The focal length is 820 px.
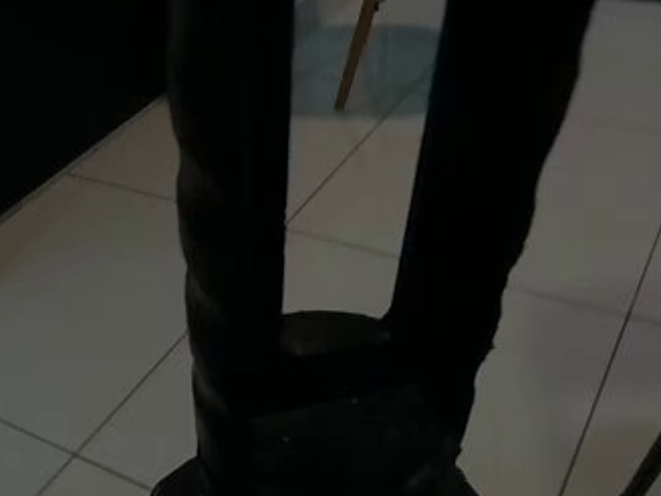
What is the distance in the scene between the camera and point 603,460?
965 millimetres

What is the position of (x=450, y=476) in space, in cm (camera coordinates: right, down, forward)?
(1.3, 2.4, 8.7)

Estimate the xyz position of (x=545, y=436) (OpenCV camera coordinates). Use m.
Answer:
(0.252, 0.227, 0.995)

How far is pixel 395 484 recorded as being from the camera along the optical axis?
2.70 inches

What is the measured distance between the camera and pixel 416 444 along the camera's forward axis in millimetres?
70

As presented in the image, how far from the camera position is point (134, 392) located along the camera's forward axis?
1097 millimetres

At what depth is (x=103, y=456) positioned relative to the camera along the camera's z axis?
39.67 inches

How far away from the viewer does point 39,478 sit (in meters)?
0.981

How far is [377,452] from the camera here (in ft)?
0.225

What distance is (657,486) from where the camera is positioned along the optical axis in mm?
938

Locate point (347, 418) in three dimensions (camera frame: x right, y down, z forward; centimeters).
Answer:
(0.1, 1.5, 6.9)

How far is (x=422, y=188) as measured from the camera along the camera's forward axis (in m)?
0.066
